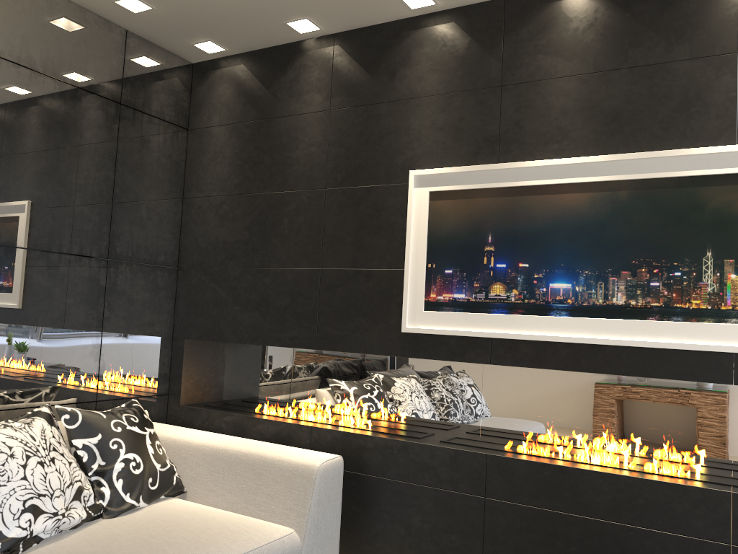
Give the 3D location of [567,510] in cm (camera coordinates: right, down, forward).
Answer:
(84, 99, 270)

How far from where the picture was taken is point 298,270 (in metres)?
3.51

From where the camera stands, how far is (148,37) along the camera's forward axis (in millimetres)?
3719

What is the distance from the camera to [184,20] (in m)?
3.47

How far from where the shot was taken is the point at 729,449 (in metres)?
2.75

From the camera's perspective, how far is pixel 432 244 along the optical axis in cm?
311

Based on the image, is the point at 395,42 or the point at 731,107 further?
the point at 395,42

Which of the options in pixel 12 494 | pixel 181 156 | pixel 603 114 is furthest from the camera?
pixel 181 156

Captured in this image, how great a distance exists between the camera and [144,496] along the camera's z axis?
2821 mm

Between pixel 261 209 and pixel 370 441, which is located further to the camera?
pixel 261 209

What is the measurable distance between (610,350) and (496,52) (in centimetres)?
148

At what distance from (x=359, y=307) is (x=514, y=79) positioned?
1.34 metres

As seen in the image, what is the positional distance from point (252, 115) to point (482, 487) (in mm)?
2420

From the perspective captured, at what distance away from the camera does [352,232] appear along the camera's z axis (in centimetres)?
335

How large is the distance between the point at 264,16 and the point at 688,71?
2.08 m

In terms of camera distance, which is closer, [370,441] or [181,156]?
[370,441]

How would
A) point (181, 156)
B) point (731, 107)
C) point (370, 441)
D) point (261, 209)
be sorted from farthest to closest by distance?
point (181, 156)
point (261, 209)
point (370, 441)
point (731, 107)

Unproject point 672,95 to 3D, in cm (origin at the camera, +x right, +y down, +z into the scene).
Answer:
(125, -75, 264)

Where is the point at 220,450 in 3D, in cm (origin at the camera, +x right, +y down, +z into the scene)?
(-73, 86, 316)

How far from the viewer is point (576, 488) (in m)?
2.69

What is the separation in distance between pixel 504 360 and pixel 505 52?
1443 mm

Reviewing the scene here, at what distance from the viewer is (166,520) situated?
266 centimetres

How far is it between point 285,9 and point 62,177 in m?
1.44
